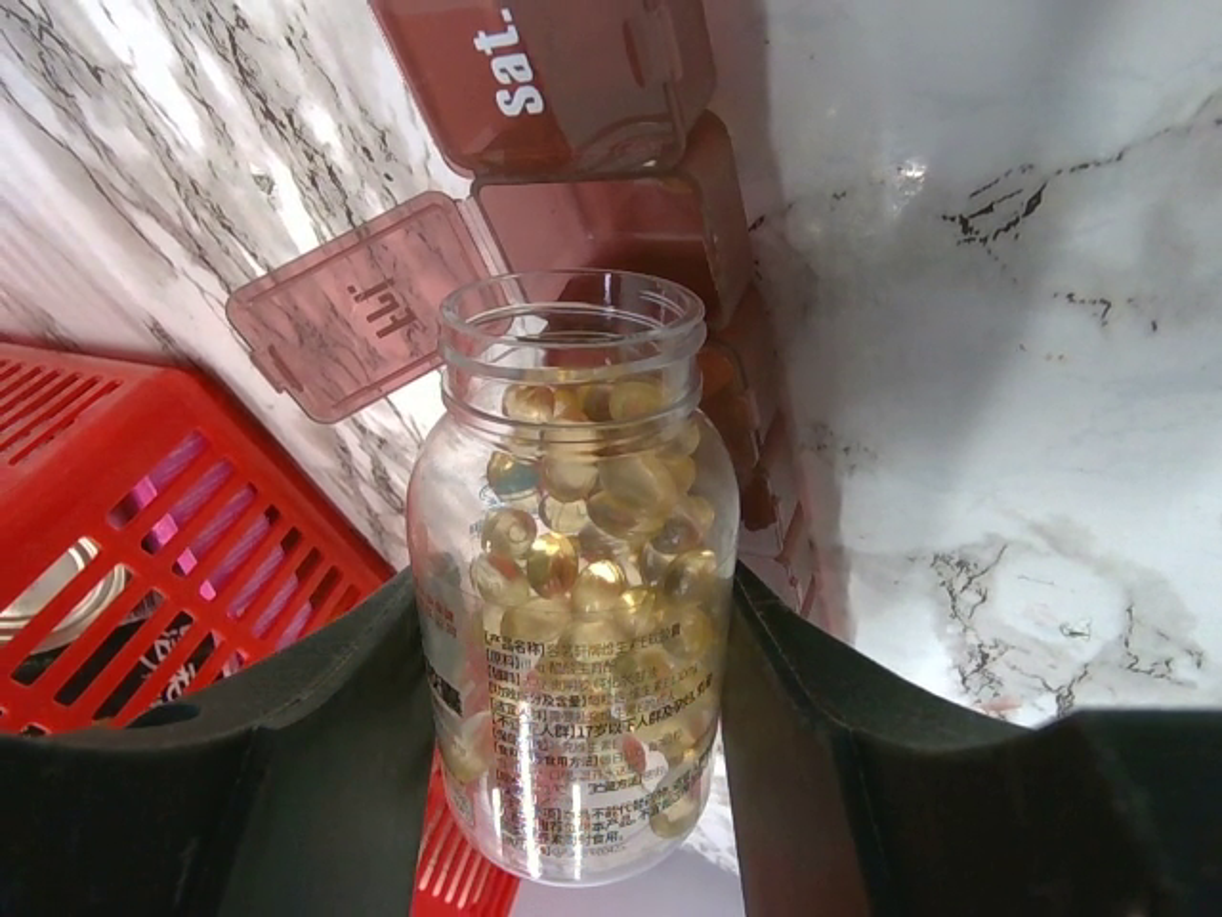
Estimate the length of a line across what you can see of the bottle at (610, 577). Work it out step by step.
Real size ≈ 4.6 cm
Edges: (417, 577), (730, 577)
Size in pixels = 730 − 417 = 313 px
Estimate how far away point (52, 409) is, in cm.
25.5
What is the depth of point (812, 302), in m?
0.127
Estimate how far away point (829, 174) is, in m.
0.108
